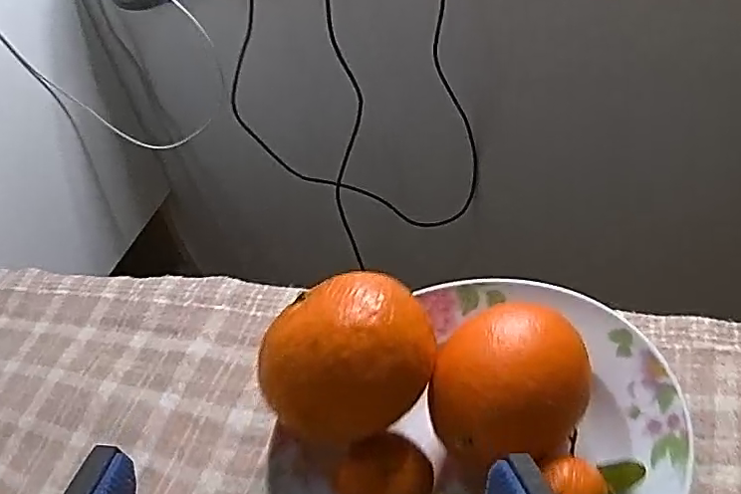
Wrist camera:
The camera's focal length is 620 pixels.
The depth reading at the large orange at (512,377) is 21.4 centimetres.
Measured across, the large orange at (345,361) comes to 6.9 centimetres.
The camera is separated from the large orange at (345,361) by 21.9 centimetres.
